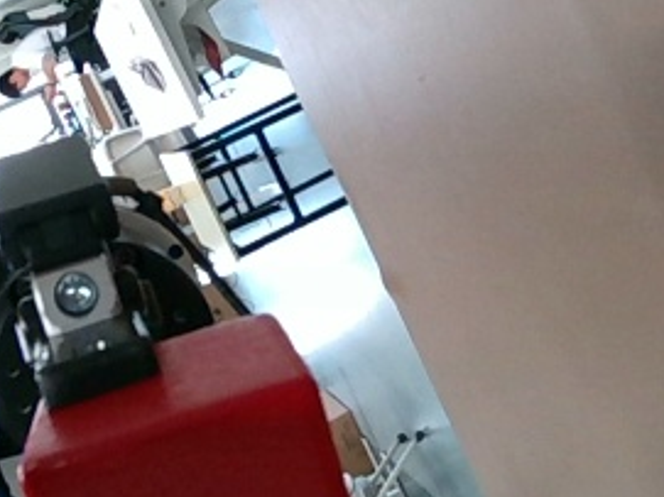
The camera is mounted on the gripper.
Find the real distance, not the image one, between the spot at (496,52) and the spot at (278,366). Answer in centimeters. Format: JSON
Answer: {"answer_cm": 64.2}
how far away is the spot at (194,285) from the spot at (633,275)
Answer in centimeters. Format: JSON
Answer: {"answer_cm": 53.5}
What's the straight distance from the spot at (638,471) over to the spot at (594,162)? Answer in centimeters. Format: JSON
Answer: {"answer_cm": 33.7}
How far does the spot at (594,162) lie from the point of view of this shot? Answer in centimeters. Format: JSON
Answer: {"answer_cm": 72.1}
